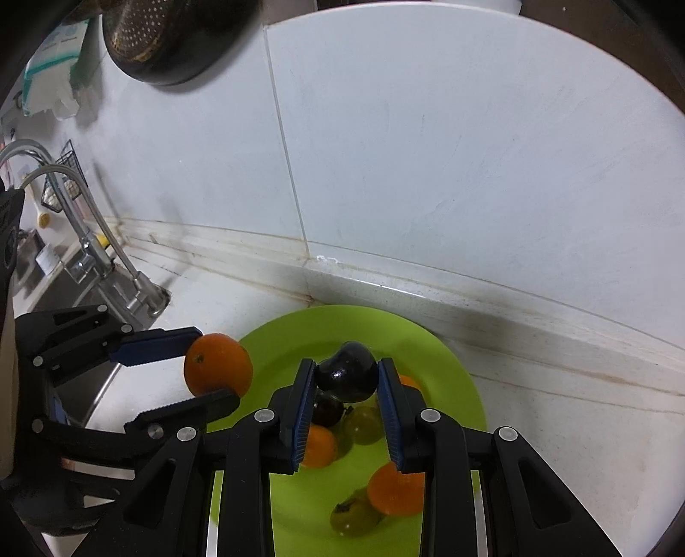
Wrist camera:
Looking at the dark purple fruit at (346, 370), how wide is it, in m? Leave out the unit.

0.027

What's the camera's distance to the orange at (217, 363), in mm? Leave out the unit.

118

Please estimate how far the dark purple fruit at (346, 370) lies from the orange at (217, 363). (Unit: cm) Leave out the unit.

6.6

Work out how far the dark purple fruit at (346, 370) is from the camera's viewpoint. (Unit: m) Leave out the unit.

0.106

